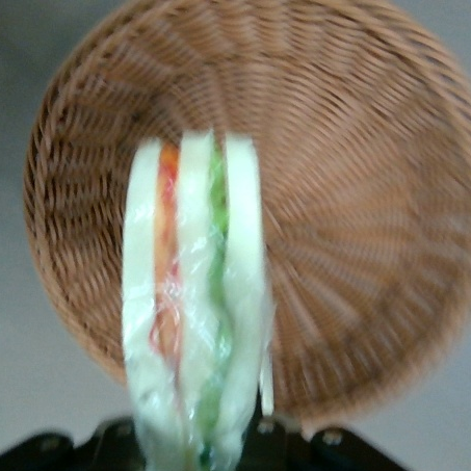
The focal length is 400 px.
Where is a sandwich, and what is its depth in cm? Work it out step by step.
Pixel: (195, 312)
Edge pixels: (122, 315), (270, 315)
Size in the image = 270 - 122 = 148 px
Physical size ≈ 4.5 cm
Depth = focal length · physical size / size in the image = 400 · 4.5 / 148 = 12.2 cm
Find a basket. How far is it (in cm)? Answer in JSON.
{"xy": [359, 208], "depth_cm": 27.5}
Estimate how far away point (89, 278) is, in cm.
27.4
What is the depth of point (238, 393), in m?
0.120
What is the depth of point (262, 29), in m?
0.230
